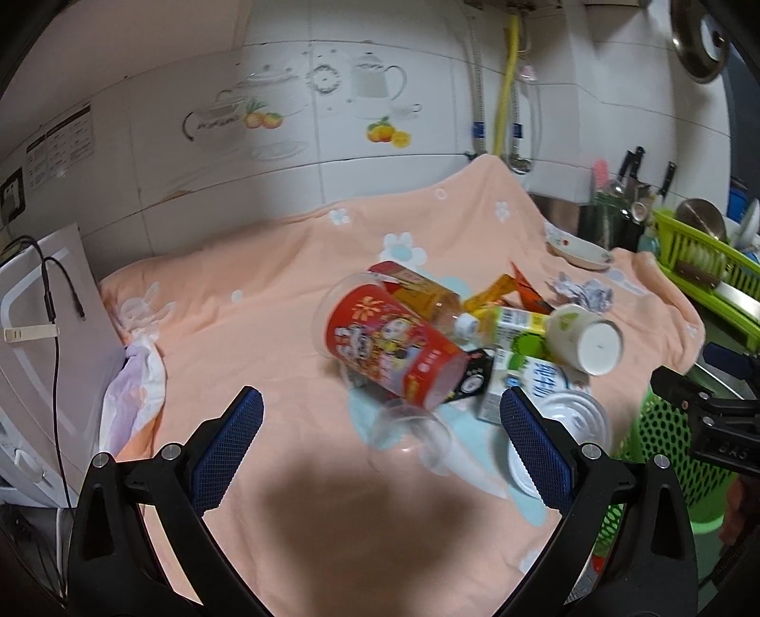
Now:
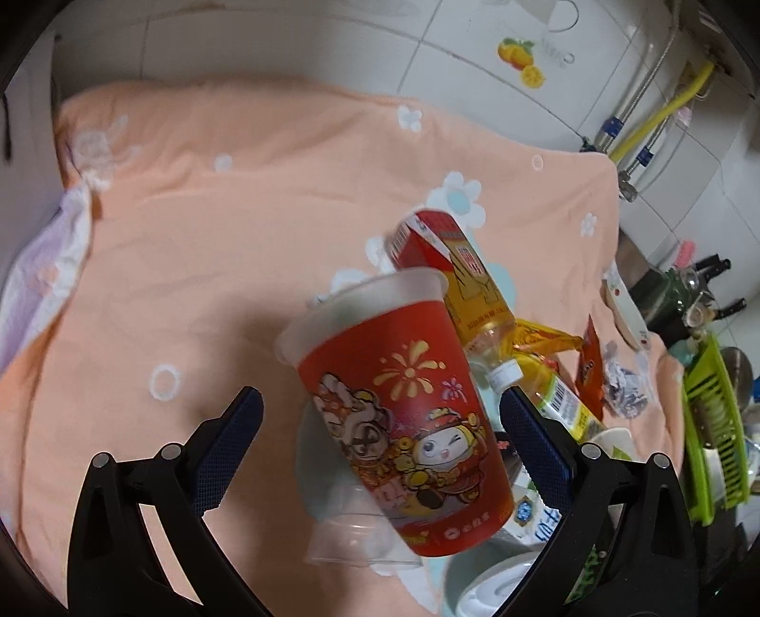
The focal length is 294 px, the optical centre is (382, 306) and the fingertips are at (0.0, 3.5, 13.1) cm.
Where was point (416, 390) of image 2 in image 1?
[372, 312]
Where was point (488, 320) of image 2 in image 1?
[434, 300]
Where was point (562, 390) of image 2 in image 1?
[510, 311]
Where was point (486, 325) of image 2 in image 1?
[435, 303]
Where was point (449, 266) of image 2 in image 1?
[399, 285]
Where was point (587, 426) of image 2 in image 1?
[543, 323]
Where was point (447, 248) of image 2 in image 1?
[393, 277]
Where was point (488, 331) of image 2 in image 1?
[438, 306]
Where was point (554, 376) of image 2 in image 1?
[502, 307]
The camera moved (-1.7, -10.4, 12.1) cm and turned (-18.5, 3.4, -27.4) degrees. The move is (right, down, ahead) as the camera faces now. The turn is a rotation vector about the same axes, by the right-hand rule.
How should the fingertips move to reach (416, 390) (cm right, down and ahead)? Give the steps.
Same point in image 1: (372, 312)
Lens distortion: small
With the camera's turn undone = (372, 312) rotated by (18.5, -3.4, 27.4) degrees = (376, 208)
Shift in y = 208 - 390 = -182 px
Pixels from centre = 208 - 306 = -98 px
Depth = (focal length * move down - pixels from centre * move ahead) / shift = (294 * (-10.4) - (-98) * 12.1) / (-182) = (-3057.6 - (-1185.8)) / (-182) = -1871.8 / (-182) = 10.3 cm
Right of the camera = (x - centre x) * depth / focal length = (416 - 382) * 10.3 / 294 = 1.2 cm
Down from the camera = (y - centre y) * depth / focal length = (390 - 306) * 10.3 / 294 = 2.9 cm
From the fingertips = (right, down, depth) - fingertips = (1.2, 2.9, 10.3) - (0.0, 3.5, 13.1) = (1.2, -0.6, -2.8) cm
Is that point where the fingertips would close? maybe
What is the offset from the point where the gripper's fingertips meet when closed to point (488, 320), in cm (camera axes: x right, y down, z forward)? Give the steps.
Same point in image 1: (434, 300)
Lens distortion: small
With the camera's turn undone = (434, 300) rotated by (18.5, -3.4, 27.4) degrees = (438, 227)
Shift in y = 227 - 320 = -93 px
Pixels from centre = 227 - 306 = -79 px
Depth = (focal length * move down - pixels from centre * move ahead) / shift = (294 * (-10.4) - (-79) * 12.1) / (-93) = (-3057.6 - (-955.9)) / (-93) = -2101.7 / (-93) = 22.6 cm
Right of the camera ≈ 8.5 cm
Down from the camera ≈ 1.2 cm
From the fingertips = (right, down, depth) - fingertips = (8.5, 1.2, 22.6) - (0.0, 3.5, 13.1) = (8.5, -2.3, 9.5) cm
Is that point where the fingertips would close? no
